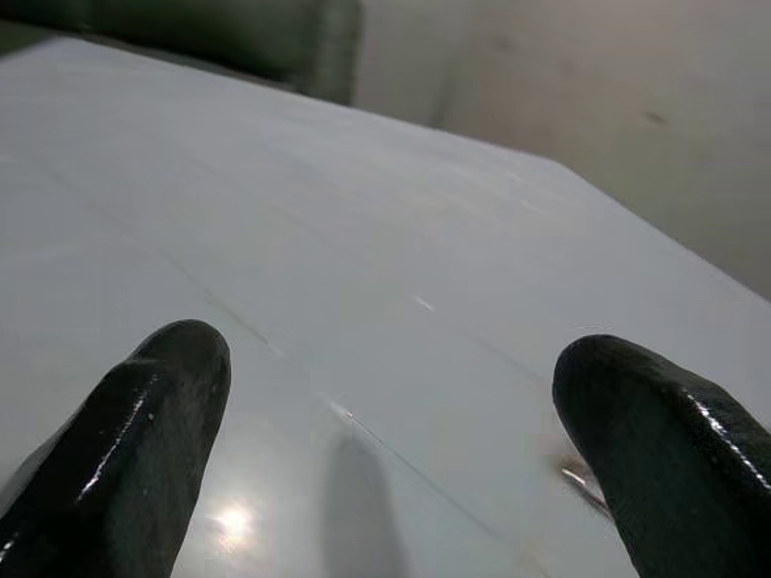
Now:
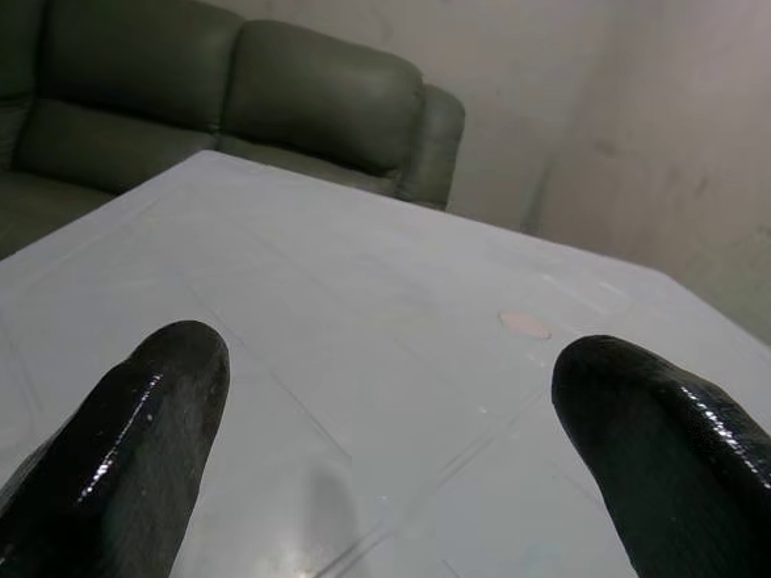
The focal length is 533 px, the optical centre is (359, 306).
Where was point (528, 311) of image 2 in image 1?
[426, 189]
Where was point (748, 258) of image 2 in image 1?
[633, 144]
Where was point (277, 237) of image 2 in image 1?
[154, 121]
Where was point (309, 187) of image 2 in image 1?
[192, 78]
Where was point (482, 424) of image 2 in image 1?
[374, 282]
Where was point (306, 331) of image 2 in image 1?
[185, 205]
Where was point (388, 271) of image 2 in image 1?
[279, 154]
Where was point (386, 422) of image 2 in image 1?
[272, 282]
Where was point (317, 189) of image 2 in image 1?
[201, 81]
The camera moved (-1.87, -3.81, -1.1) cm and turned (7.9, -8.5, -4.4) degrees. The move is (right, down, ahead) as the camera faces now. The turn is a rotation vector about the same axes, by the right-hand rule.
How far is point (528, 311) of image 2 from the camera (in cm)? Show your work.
Same point in image 1: (426, 189)
Lens distortion: small
With the camera's turn undone = (426, 189) rotated by (-7.9, 8.5, 4.4) degrees = (512, 270)
Shift in y = 270 − 311 = -41 px
Pixels from centre = 270 − 306 = -36 px
Depth = (focal length × move down − pixels from centre × move ahead) ÷ shift = (533 × (-3.81) − (-36) × (-1.1)) ÷ (-41) = (-2030.73 − 39.6) ÷ (-41) = -2070.33 ÷ (-41) = 50.5 cm
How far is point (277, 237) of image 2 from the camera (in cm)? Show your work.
Same point in image 1: (154, 121)
Lens distortion: small
With the camera's turn undone = (154, 121) rotated by (-7.9, 8.5, 4.4) degrees = (257, 195)
Shift in y = 195 − 237 = -42 px
Pixels from centre = 195 − 306 = -111 px
Depth = (focal length × move down − pixels from centre × move ahead) ÷ shift = (533 × (-3.81) − (-111) × (-1.1)) ÷ (-42) = (-2030.73 − 122.1) ÷ (-42) = -2152.83 ÷ (-42) = 51.3 cm
